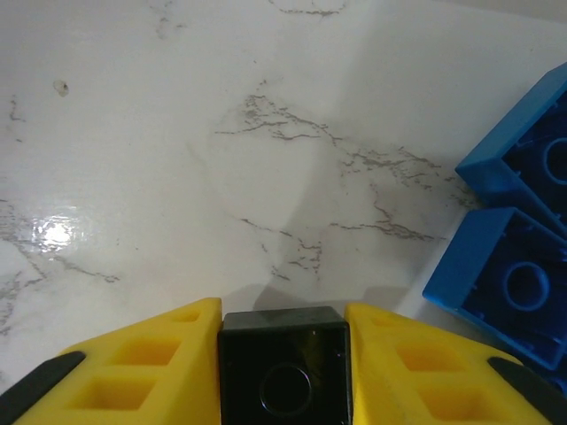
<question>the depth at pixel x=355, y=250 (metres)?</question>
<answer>It's about 0.110 m away.</answer>
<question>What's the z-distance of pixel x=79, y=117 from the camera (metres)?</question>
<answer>Close to 0.105 m.</answer>
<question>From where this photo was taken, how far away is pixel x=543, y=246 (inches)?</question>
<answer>Approximately 3.7 in.</answer>
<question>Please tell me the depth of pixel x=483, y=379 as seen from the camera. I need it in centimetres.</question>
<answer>Maybe 5.8 cm.</answer>
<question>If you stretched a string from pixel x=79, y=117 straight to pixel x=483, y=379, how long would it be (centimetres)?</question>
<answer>My estimate is 12.1 cm.</answer>
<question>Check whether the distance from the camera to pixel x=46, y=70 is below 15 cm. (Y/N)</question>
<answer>Y.</answer>
